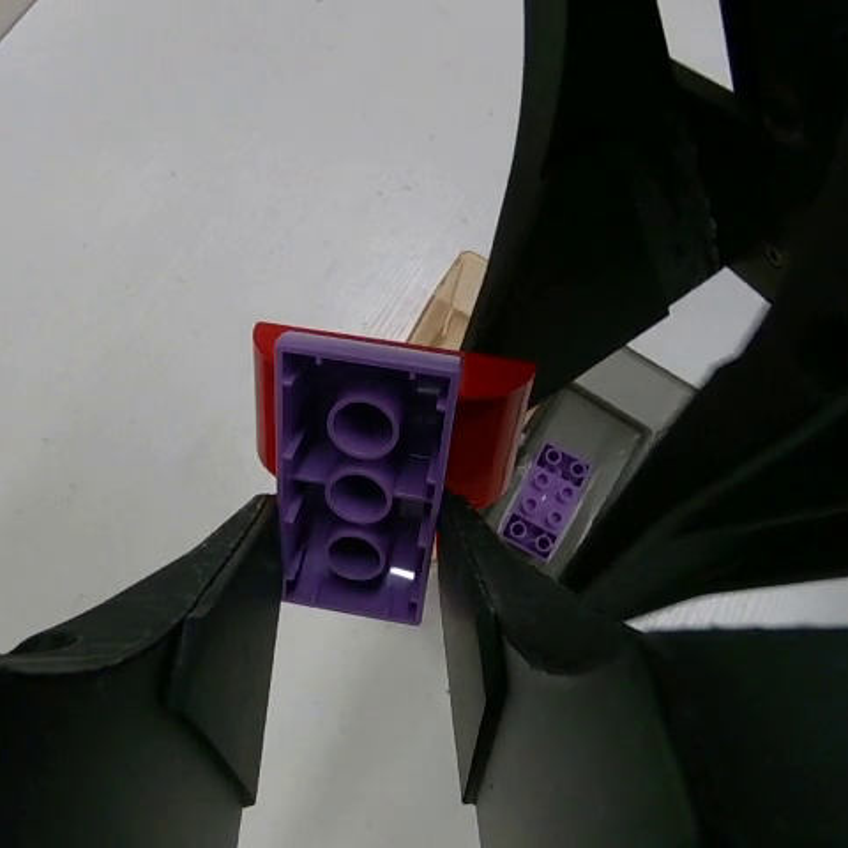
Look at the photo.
[request] The purple brick @ column 366, row 407 less wide than 2.9 inches? Return a boolean.
[reply] True
